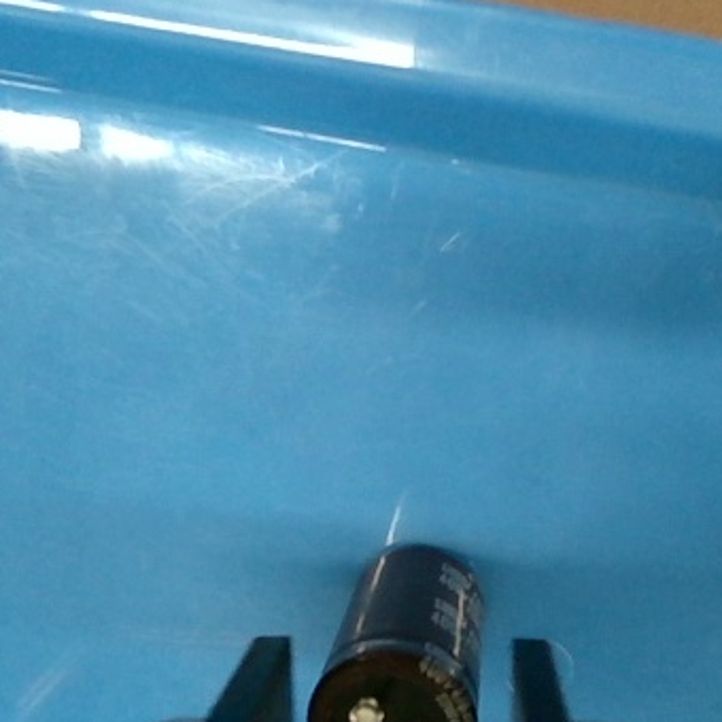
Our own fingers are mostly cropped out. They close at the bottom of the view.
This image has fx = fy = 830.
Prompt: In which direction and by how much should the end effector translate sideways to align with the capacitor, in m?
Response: Right 0.002m

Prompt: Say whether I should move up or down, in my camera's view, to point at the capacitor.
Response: Up

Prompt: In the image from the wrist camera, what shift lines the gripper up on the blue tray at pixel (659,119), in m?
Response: Right 0.045m and up 0.111m

